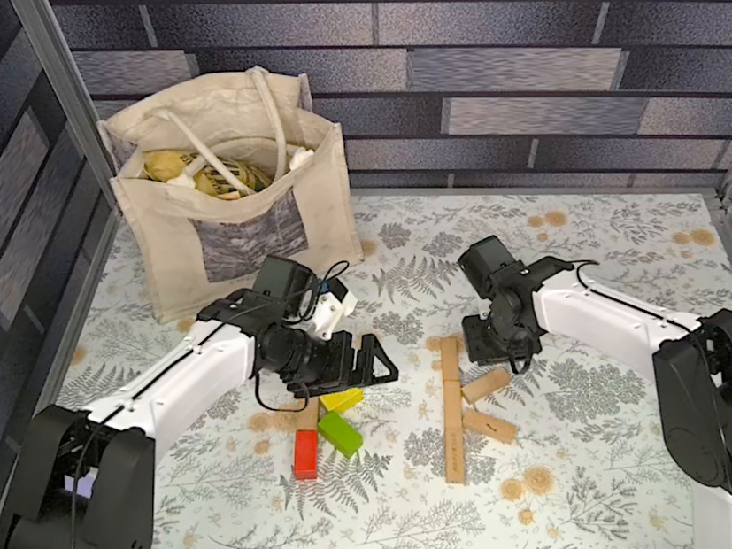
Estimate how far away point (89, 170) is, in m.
1.17
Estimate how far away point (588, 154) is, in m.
1.23
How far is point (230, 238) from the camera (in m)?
0.91
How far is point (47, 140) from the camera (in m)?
1.03
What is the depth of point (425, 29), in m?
1.02
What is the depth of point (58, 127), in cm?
108.0
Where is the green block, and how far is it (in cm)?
(336, 429), 92.0 cm
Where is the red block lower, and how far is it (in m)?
(306, 461), 0.885 m
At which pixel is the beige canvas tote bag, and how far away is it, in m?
(221, 179), 0.915 m
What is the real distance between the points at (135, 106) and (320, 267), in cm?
38.8
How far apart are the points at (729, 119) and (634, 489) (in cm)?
68.5
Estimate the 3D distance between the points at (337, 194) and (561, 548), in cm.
58.7
